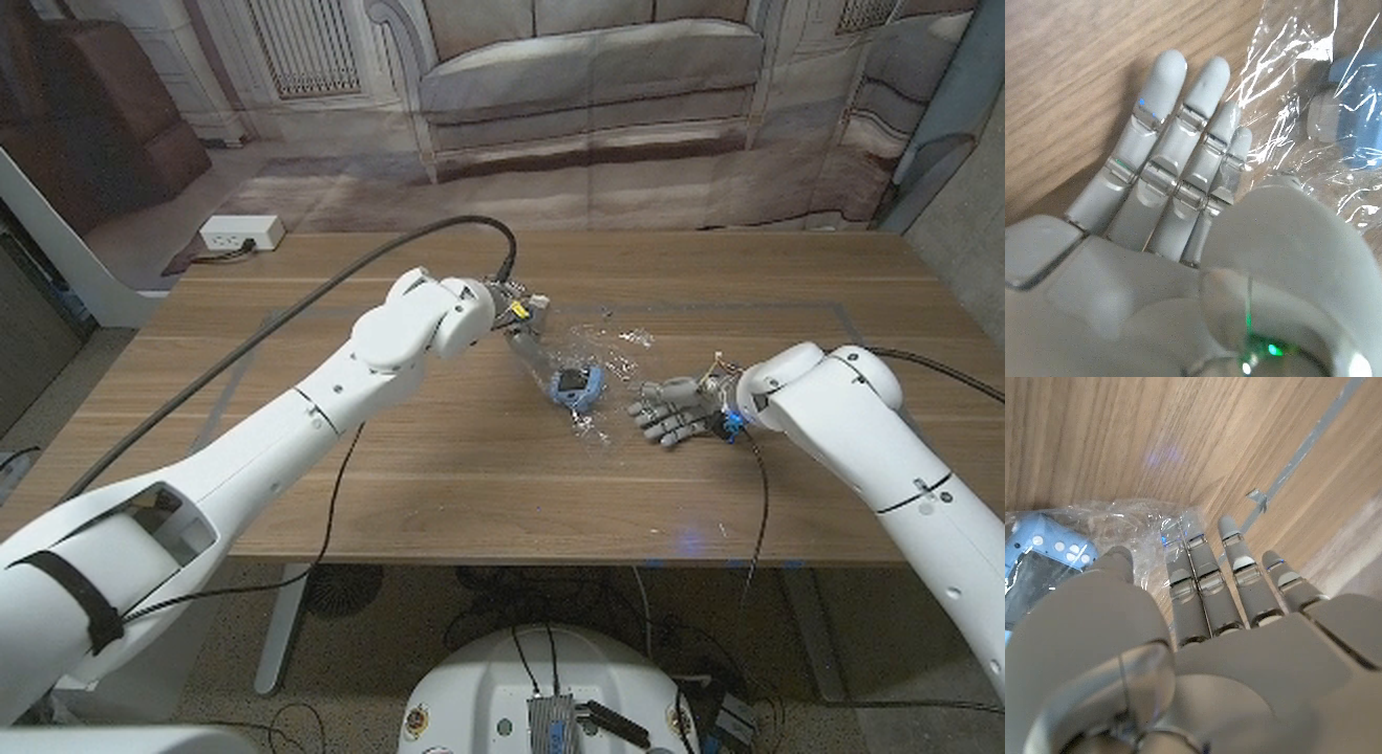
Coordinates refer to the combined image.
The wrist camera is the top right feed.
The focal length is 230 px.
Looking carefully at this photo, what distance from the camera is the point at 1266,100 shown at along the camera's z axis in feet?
0.501

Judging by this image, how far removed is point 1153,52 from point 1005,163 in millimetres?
81

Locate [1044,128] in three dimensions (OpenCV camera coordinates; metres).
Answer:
(-0.067, -0.025, 0.099)

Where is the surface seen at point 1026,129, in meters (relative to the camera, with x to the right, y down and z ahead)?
(-0.072, -0.024, 0.095)

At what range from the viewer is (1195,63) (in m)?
0.120

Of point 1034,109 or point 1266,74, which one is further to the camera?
point 1266,74

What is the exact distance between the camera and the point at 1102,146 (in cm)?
11.7

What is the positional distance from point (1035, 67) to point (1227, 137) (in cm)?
8.9

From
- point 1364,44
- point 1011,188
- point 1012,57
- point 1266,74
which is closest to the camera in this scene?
point 1012,57

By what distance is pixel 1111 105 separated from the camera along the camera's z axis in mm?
109

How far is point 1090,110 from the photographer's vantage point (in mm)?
105

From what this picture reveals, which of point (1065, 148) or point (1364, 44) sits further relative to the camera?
point (1364, 44)

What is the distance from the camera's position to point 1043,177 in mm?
109

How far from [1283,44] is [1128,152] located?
0.360 feet

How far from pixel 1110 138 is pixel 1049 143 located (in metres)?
0.028

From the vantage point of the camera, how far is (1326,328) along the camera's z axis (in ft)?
0.162

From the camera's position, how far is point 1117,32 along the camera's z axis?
0.317 ft

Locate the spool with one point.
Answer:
(1366, 94)
